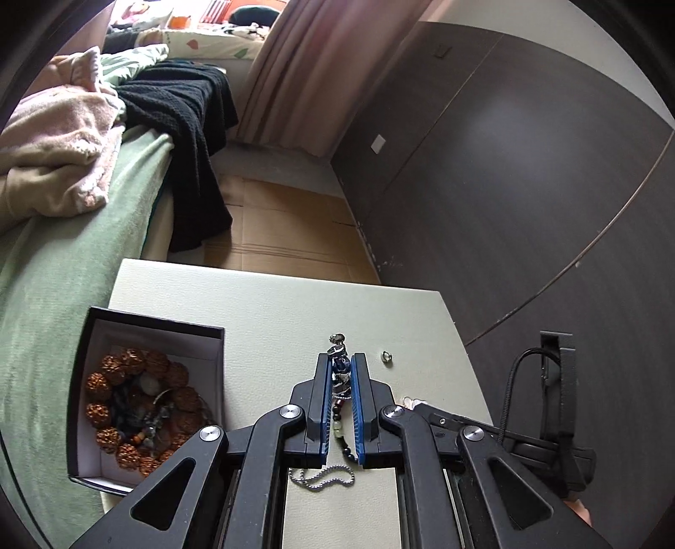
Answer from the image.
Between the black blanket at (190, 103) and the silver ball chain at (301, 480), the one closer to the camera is the silver ball chain.
